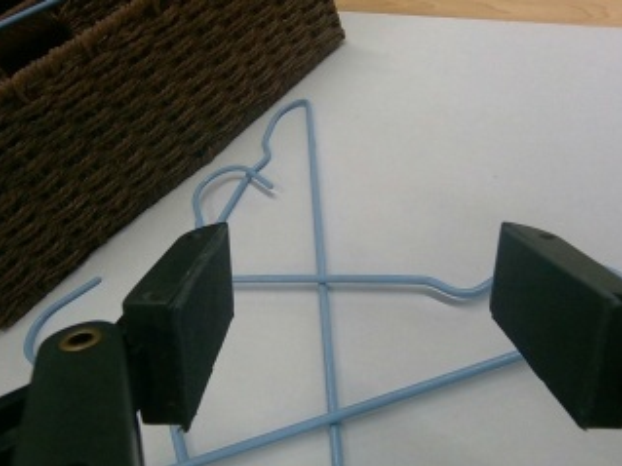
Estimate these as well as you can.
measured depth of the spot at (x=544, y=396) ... 164 millimeters
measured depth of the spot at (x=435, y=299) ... 207 millimeters
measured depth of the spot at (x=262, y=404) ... 200 millimeters
